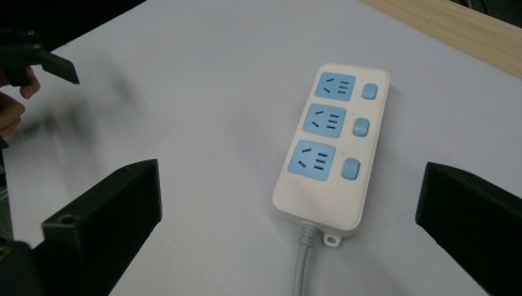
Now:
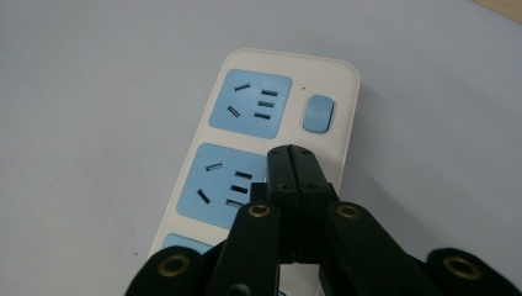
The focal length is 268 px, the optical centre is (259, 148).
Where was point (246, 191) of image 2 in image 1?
[336, 122]
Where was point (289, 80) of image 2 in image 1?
[354, 77]
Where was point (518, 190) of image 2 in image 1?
[474, 134]
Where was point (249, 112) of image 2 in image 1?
[334, 90]
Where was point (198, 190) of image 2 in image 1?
[312, 122]
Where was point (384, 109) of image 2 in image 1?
[403, 97]
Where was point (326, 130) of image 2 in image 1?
[374, 98]
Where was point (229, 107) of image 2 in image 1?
[324, 88]
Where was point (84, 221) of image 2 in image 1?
[235, 149]
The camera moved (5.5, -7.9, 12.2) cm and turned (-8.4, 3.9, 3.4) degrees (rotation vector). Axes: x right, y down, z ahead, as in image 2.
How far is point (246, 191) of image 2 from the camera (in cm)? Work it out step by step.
Same point in image 1: (336, 122)
Lens distortion: small
Without the rotation = (336, 122) rotated by (8.4, -3.9, -3.4) degrees = (315, 78)
Disparity in y = 78 - 191 = -113 px
Pixels from centre = 78 - 148 = -70 px
Depth = (focal length * move down - pixels from centre * move ahead) / disparity = (268 * (-7.9) - (-70) * 12.2) / (-113) = (-2117.2 - (-854)) / (-113) = -1263.2 / (-113) = 11.2 cm
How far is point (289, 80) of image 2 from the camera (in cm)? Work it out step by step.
Same point in image 1: (354, 77)
Lens distortion: small
Without the rotation = (354, 77) rotated by (8.4, -3.9, -3.4) degrees = (333, 30)
Disparity in y = 30 - 80 = -50 px
Pixels from centre = 30 - 148 = -118 px
Depth = (focal length * move down - pixels from centre * move ahead) / disparity = (268 * (-7.9) - (-118) * 12.2) / (-50) = (-2117.2 - (-1439.6)) / (-50) = -677.6 / (-50) = 13.6 cm
